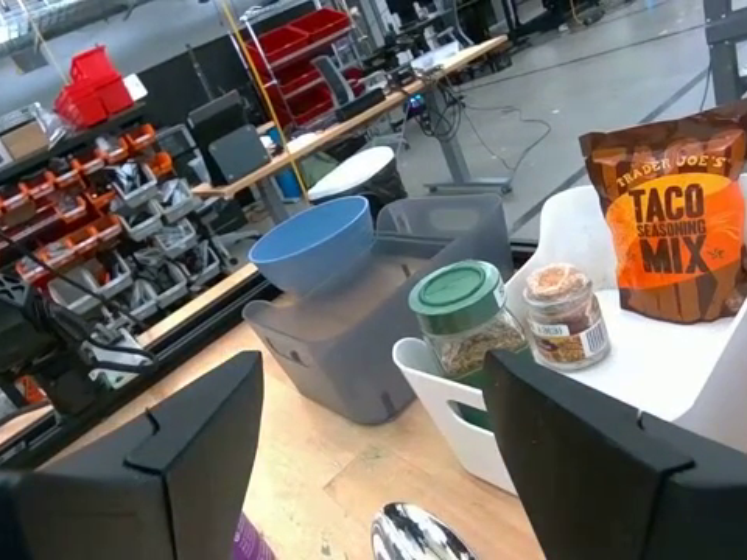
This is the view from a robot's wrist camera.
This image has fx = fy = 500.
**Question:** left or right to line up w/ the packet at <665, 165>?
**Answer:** Right.

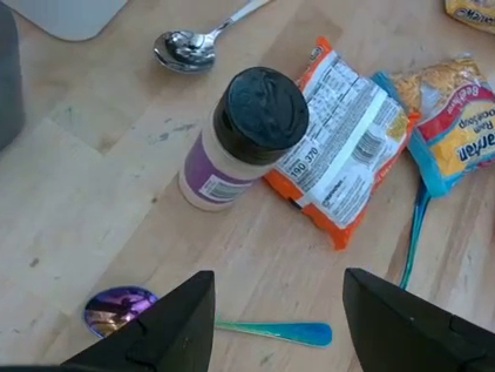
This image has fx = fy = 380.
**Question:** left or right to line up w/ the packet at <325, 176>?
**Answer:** Right.

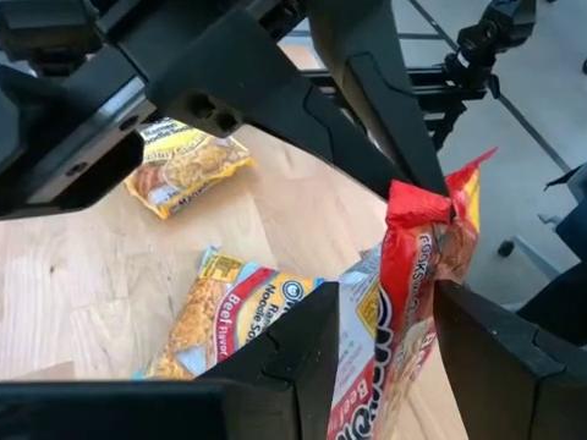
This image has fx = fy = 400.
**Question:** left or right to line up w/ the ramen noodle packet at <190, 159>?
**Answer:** Left.

